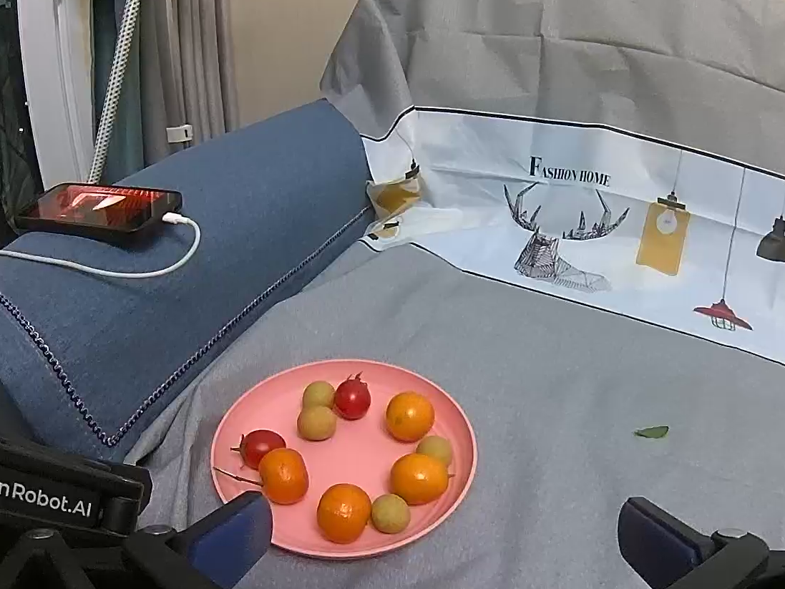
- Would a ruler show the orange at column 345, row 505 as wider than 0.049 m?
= no
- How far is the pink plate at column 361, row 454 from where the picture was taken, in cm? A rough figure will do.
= 41
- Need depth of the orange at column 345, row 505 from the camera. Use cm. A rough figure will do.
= 33
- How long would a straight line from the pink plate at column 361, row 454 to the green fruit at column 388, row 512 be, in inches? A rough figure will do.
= 3
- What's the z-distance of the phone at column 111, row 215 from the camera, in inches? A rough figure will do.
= 14
